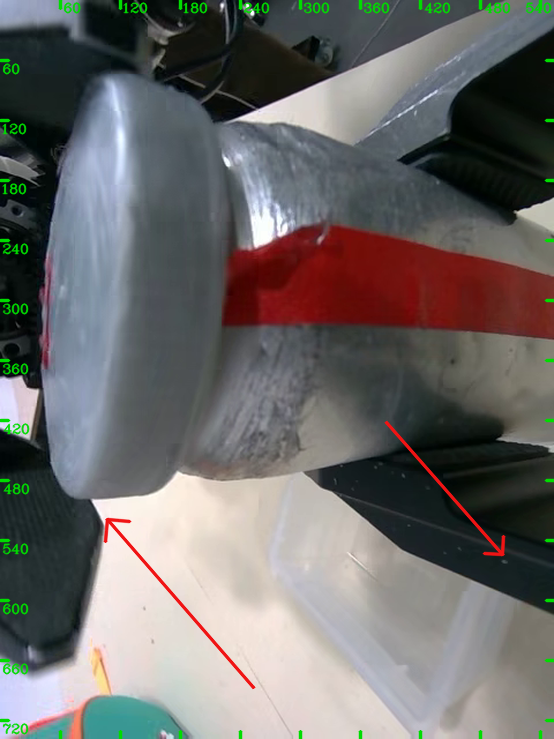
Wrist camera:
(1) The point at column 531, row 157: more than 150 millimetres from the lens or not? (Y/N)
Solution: N
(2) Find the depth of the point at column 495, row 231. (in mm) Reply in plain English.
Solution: The range from the camera to the point at column 495, row 231 is 64 millimetres.
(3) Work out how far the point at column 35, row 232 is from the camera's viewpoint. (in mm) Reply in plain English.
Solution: Seen from the camera, the point at column 35, row 232 lies at a depth of 128 millimetres.
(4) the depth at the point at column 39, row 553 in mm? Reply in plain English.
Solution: Relative to the camera, the point at column 39, row 553 sits at a depth of 69 millimetres.
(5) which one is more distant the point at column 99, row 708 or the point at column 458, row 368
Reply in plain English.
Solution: Between the point at column 99, row 708 and the point at column 458, row 368, the greater distance from the camera belongs to the point at column 99, row 708.
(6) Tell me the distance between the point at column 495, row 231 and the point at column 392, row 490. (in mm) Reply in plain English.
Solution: The actual distance between the point at column 495, row 231 and the point at column 392, row 490 is close to 39 millimetres.
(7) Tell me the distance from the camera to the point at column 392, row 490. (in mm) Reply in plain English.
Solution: The distance from the camera to the point at column 392, row 490 is 64 millimetres.
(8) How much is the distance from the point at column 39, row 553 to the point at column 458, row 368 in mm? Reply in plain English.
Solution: The distance of the point at column 39, row 553 from the point at column 458, row 368 is about 67 millimetres.
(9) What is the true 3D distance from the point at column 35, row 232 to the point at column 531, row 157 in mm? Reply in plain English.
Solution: The straight-line distance between the point at column 35, row 232 and the point at column 531, row 157 is 123 millimetres.
